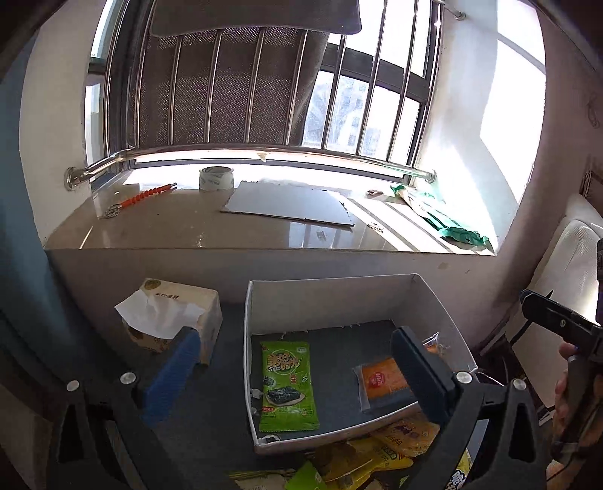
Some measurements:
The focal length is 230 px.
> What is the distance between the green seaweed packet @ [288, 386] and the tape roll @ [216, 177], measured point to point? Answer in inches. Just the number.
19.6
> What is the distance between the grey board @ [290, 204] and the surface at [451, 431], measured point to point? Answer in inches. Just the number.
20.4
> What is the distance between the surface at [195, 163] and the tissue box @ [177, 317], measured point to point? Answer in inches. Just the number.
26.9
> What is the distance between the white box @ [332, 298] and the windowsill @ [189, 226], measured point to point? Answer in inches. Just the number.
11.2
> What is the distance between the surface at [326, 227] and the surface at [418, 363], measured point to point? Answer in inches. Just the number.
15.6
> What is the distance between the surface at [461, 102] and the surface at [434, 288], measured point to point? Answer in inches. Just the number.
28.5
